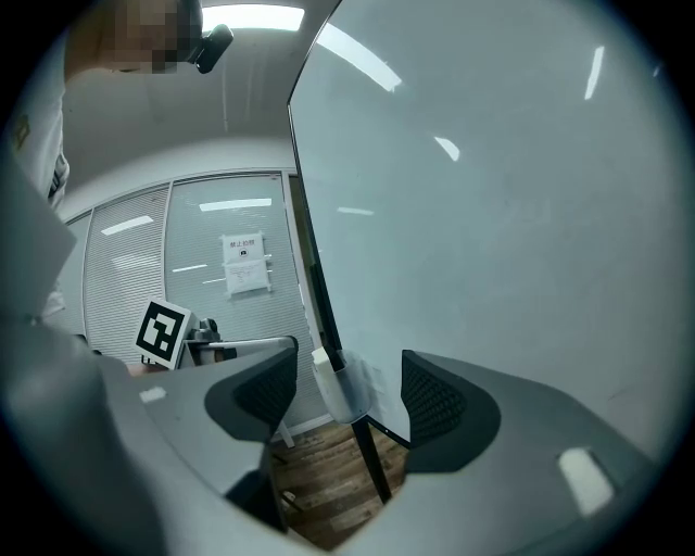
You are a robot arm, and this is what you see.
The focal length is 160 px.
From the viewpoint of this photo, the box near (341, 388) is 20.7 centimeters away.
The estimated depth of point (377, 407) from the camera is 22.5 centimeters.
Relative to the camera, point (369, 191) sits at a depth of 17.3 centimeters.
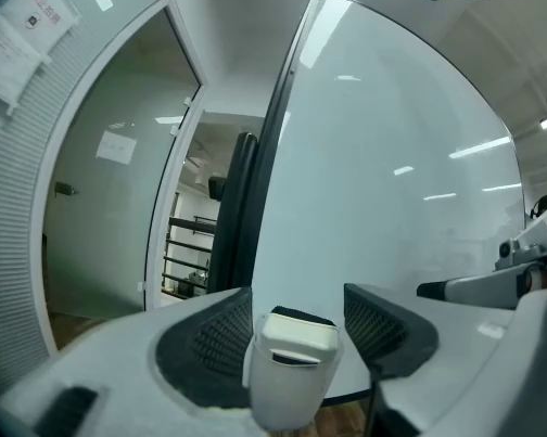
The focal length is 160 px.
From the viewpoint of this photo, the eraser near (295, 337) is 9.1 centimeters away.
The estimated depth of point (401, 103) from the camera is 17.7 centimeters.
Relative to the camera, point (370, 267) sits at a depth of 16.3 centimeters.
